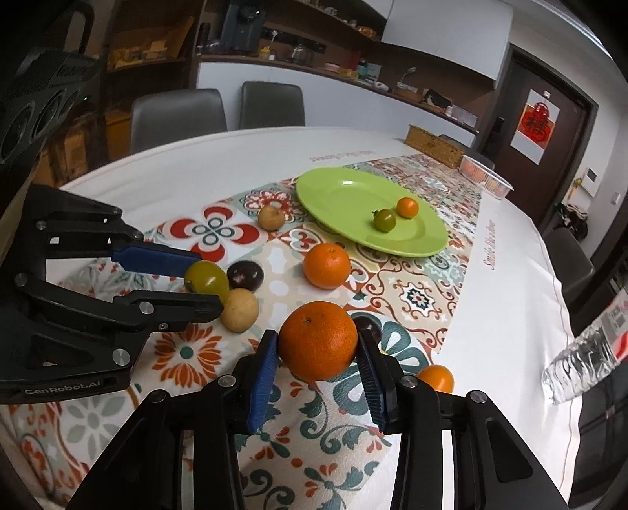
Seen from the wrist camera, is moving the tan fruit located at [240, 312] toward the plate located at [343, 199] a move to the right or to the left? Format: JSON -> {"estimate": "right"}
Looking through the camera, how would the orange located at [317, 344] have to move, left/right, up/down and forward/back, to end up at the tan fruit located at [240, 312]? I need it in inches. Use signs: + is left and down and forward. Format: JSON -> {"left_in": 2.0, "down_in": -0.2, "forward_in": 2.0}
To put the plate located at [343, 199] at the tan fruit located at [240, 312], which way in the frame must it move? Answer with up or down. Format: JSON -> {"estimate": "down"}
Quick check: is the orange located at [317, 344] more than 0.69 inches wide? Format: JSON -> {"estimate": true}
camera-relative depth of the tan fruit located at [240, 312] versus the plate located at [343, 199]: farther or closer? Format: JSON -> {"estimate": "closer"}
